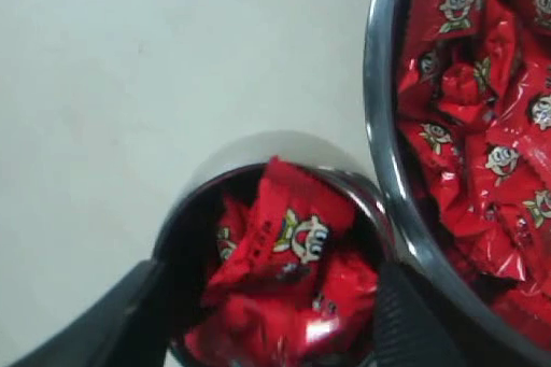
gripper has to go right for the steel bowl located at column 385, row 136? Yes.
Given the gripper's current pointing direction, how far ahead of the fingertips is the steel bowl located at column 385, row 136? 64 millimetres.
